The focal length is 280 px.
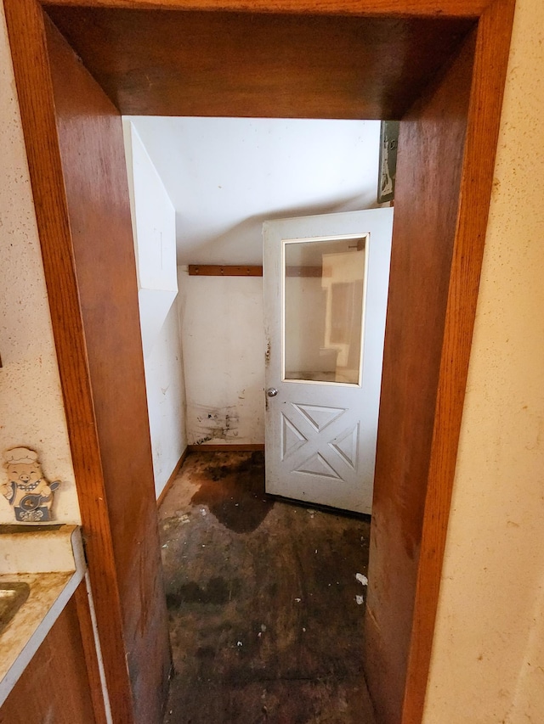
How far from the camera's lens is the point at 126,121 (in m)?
0.90

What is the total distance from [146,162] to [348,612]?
201 centimetres

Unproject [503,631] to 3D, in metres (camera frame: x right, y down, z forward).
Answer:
(0.45, 0.53, 0.54)

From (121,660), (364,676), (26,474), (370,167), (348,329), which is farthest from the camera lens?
(348,329)

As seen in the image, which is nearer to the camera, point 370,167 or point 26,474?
point 26,474

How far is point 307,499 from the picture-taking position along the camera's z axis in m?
1.85

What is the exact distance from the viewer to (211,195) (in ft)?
4.44

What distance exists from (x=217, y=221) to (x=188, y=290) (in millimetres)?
857

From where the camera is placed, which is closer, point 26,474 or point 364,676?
point 26,474

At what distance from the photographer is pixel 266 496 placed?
1.97 meters

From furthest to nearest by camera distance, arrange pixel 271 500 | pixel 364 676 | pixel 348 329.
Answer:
pixel 271 500 → pixel 348 329 → pixel 364 676

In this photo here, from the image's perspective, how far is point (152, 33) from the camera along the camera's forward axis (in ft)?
1.33

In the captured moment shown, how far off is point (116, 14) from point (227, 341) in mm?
2149

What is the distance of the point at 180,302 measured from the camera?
239cm

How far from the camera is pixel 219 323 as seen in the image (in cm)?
246

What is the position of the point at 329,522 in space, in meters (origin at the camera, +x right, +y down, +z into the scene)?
(0.36, 1.00, 1.73)

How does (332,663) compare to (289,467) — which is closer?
(332,663)

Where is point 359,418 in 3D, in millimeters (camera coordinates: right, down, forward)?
(513, 335, 1642)

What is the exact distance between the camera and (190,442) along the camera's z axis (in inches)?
103

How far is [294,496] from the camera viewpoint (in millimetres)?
1884

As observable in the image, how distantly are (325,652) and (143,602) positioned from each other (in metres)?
0.79

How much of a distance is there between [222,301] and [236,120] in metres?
1.54

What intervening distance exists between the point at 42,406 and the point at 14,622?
1.13 feet
